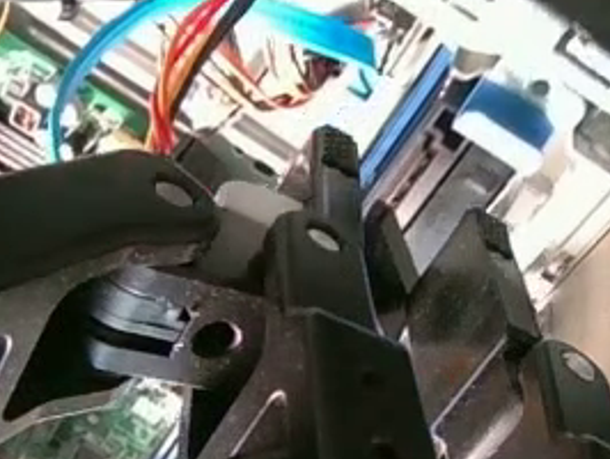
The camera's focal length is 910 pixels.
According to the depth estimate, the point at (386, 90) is 0.18 m from the camera.
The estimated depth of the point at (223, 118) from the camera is 0.34 m.
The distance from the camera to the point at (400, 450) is 0.08 m.
